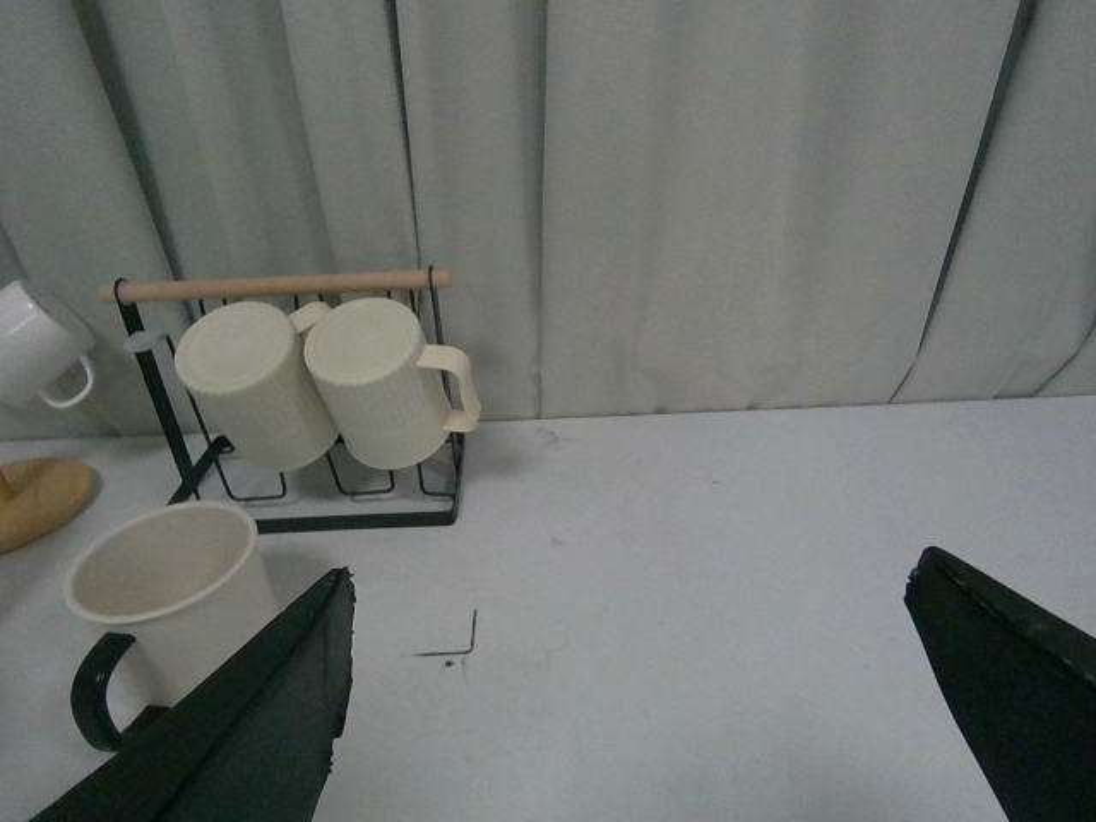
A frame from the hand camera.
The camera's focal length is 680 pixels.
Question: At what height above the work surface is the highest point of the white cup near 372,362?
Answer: roughly 0.171 m

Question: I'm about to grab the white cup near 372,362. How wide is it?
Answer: roughly 0.088 m

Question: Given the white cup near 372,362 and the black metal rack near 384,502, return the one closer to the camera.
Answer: the white cup

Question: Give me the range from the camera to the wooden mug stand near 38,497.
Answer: roughly 0.554 m

